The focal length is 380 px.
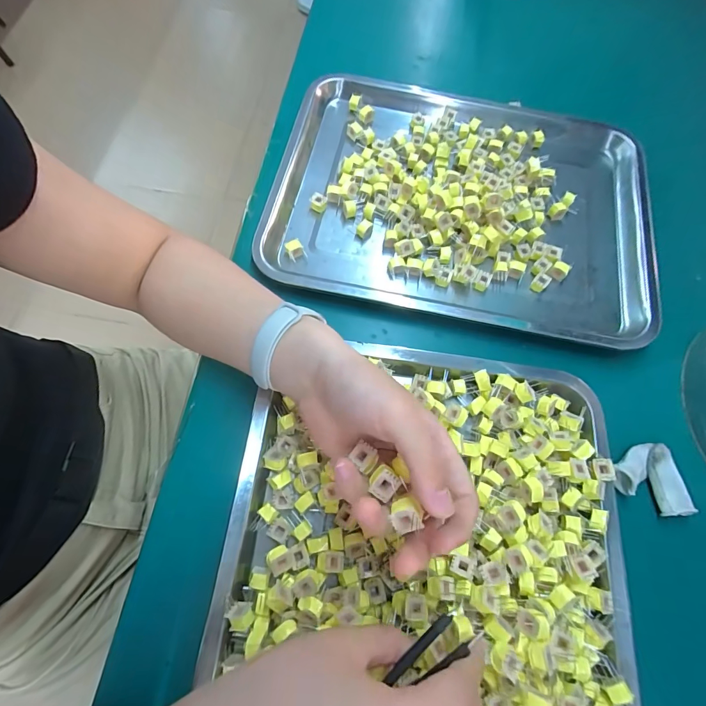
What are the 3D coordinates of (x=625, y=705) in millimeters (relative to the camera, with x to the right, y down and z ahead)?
(176, 228, 248)

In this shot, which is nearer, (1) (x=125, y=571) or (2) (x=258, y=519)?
(2) (x=258, y=519)

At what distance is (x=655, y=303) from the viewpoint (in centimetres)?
36.4

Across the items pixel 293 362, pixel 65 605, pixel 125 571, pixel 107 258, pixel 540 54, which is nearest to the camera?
pixel 293 362

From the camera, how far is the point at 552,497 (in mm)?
291

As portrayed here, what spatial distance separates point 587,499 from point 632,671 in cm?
10.6

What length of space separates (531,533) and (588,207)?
0.352 metres

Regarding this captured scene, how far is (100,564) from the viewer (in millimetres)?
399

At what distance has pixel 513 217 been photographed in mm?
404

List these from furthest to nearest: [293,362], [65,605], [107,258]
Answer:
[65,605]
[107,258]
[293,362]

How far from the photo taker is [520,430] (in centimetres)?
32.1

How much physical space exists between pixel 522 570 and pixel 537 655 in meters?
0.046

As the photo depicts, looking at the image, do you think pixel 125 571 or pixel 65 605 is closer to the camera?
pixel 65 605

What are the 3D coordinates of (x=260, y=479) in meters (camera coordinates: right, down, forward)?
(-0.074, 0.101, 0.306)

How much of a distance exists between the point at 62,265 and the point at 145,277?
55 millimetres

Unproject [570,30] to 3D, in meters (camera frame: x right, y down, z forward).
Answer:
(0.393, -0.583, 0.694)

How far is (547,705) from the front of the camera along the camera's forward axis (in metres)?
0.216

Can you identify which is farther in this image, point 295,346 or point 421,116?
point 421,116

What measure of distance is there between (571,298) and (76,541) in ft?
1.763

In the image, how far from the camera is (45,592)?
1.188ft

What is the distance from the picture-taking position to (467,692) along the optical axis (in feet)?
0.638

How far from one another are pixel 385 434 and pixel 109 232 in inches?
9.69

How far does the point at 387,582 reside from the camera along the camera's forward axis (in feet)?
0.938
